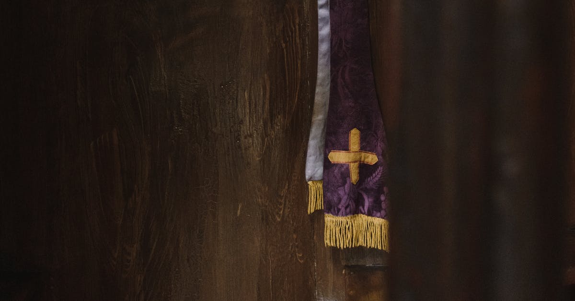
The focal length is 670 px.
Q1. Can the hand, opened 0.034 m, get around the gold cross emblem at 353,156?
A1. no

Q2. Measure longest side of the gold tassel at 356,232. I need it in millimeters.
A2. It comes to about 110 mm.

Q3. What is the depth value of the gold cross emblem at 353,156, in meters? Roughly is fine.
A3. Depth: 1.15 m.

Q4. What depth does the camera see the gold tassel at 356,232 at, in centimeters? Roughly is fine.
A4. 117 cm, roughly.

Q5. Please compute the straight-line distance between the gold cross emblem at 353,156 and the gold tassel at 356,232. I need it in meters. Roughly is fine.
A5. I get 0.13 m.

